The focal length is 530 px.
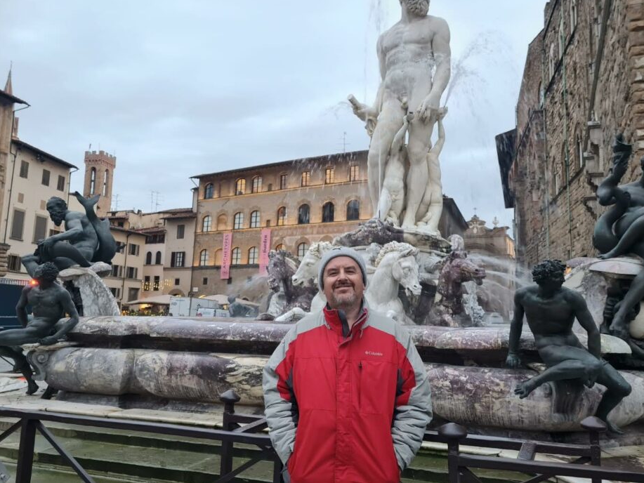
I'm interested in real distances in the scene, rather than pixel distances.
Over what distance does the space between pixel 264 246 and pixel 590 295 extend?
133ft

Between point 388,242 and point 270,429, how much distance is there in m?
4.69

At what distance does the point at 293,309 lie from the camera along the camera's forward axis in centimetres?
582

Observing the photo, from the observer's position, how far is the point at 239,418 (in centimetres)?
255

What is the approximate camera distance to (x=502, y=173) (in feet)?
168

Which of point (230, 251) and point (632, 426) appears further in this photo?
point (230, 251)

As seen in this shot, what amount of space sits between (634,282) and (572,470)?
8.80 ft

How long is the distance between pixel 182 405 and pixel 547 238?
2331 cm

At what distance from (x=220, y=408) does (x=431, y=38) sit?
597 cm

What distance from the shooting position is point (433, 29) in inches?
301

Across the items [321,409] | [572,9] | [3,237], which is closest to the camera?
[321,409]

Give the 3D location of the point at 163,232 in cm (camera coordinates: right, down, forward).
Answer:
(-1623, -100, 5473)

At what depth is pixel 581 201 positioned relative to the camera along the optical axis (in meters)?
16.2

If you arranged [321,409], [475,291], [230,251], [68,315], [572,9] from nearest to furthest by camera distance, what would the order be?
[321,409]
[68,315]
[475,291]
[572,9]
[230,251]

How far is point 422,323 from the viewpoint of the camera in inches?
234

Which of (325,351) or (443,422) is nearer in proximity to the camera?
(325,351)

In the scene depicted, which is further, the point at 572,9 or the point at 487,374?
the point at 572,9

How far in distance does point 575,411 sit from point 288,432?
2.36 metres

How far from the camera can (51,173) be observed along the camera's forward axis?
41.9 meters

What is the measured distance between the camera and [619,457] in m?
3.30

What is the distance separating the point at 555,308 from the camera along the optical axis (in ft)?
10.9

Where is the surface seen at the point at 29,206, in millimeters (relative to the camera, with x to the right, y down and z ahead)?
(-21246, -2549, 39159)

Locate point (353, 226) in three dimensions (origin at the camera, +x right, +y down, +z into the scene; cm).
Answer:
(263, -126, 4350)
